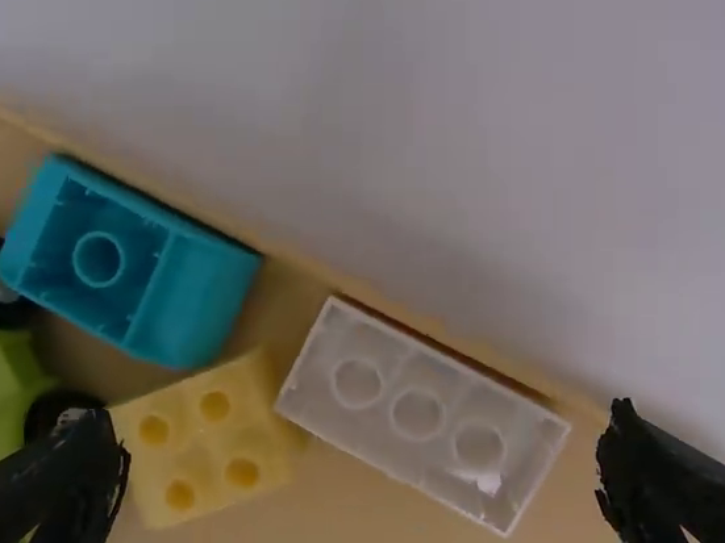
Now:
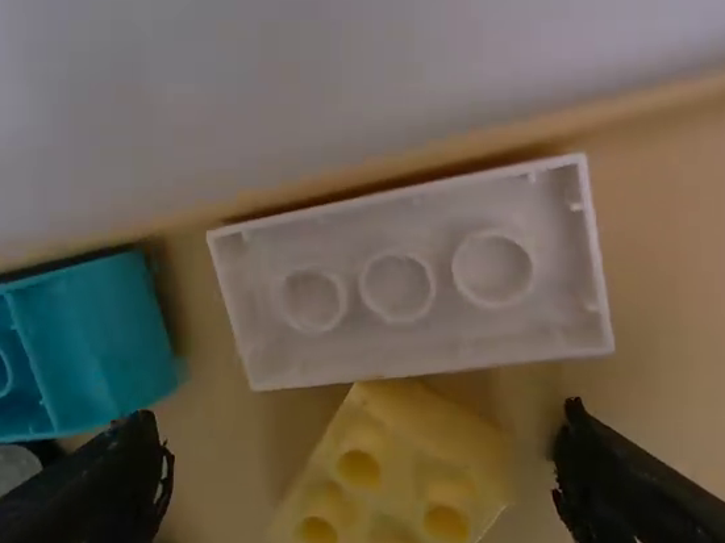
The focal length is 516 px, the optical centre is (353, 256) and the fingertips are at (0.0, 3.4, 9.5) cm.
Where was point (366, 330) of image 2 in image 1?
[372, 424]
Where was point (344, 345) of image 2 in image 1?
[348, 422]
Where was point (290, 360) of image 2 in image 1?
[303, 405]
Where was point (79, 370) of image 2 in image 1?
[172, 315]
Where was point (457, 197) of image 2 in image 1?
[490, 394]
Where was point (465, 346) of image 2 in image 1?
[426, 474]
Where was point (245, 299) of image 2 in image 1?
[313, 353]
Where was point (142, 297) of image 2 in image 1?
[240, 295]
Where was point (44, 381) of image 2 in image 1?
[145, 306]
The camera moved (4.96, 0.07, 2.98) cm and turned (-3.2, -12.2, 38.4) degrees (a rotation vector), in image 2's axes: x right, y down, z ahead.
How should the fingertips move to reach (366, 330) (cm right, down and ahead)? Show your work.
In image 1: (372, 424)
Lens distortion: small
With the camera's turn undone = (372, 424) rotated by (3.2, 12.2, -38.4) degrees = (572, 316)
Shift in x = 572 - 366 = 206 px
Pixels from centre = 572 - 353 = 219 px
Depth = (focal length × move right - pixels from centre × move ahead) / shift = (516 × 4.96 - 219 × 2.98) / 206 = (2559.36 - 652.62) / 206 = 1906.74 / 206 = 9.3 cm
Right of the camera = (x - centre x) × depth / focal length = (366 - 353) × 9.3 / 516 = 0.2 cm
Down from the camera = (y - centre y) × depth / focal length = (330 - 256) × 9.3 / 516 = 1.3 cm
Offset = (right, down, depth) - fingertips = (0.2, 1.3, 9.3) - (0.0, 3.4, 9.5) = (0.2, -2.1, -0.2) cm
Between the fingers? no
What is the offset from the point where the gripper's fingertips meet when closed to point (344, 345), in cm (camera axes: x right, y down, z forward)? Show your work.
In image 1: (348, 422)
Lens distortion: small
With the camera's turn undone = (348, 422) rotated by (3.2, 12.2, -38.4) degrees = (549, 329)
Shift in x = 549 - 344 = 205 px
Pixels from centre = 549 - 353 = 196 px
Depth = (focal length × move right - pixels from centre × move ahead) / shift = (516 × 4.96 - 196 × 2.98) / 205 = (2559.36 - 584.08) / 205 = 1975.28 / 205 = 9.6 cm
Right of the camera = (x - centre x) × depth / focal length = (344 - 353) × 9.6 / 516 = -0.2 cm
Down from the camera = (y - centre y) × depth / focal length = (345 - 256) × 9.6 / 516 = 1.7 cm
Offset = (right, down, depth) - fingertips = (-0.2, 1.7, 9.6) - (0.0, 3.4, 9.5) = (-0.2, -1.7, 0.1) cm
Between the fingers? maybe
